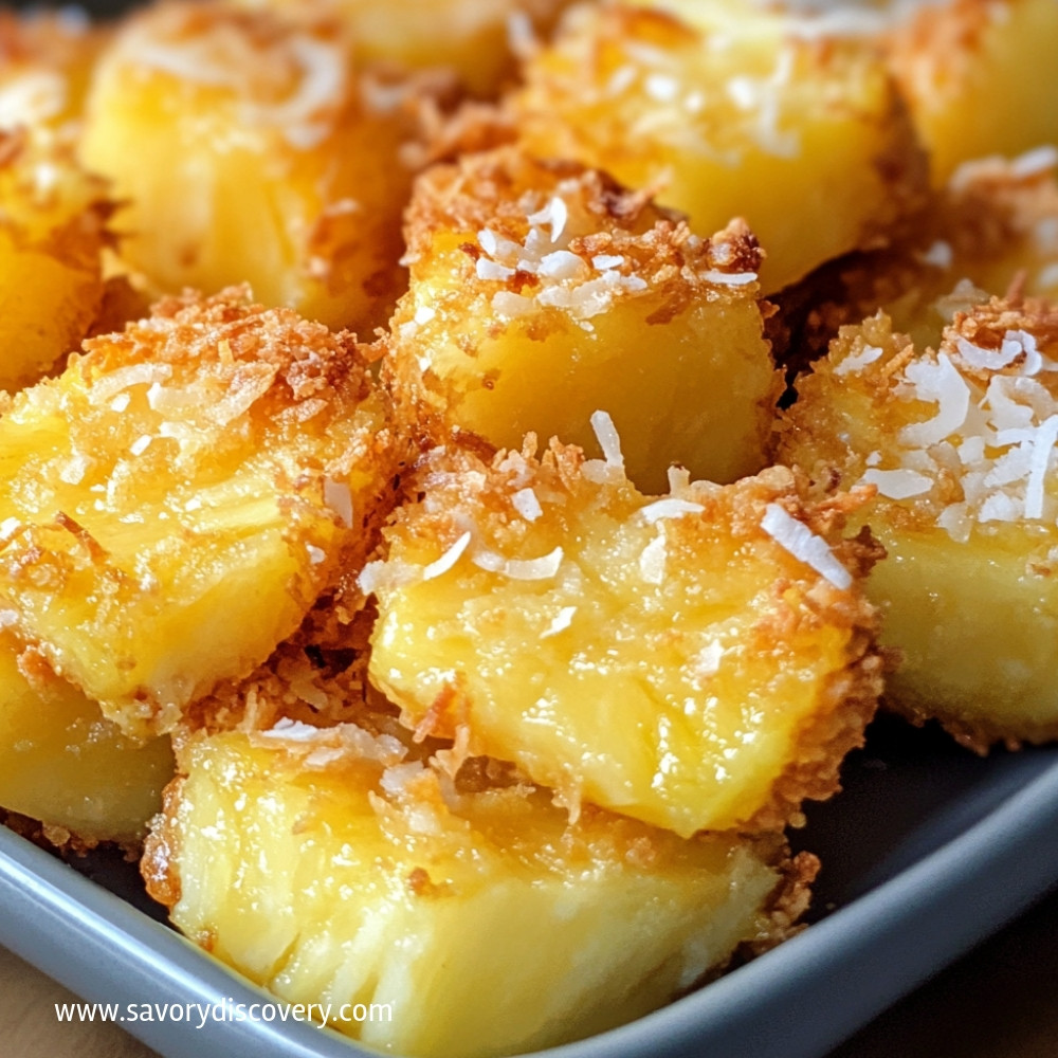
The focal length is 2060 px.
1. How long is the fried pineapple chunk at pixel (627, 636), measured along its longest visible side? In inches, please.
Approximately 1.5 inches.
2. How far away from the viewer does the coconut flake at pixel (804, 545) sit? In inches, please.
Approximately 6.0 inches.
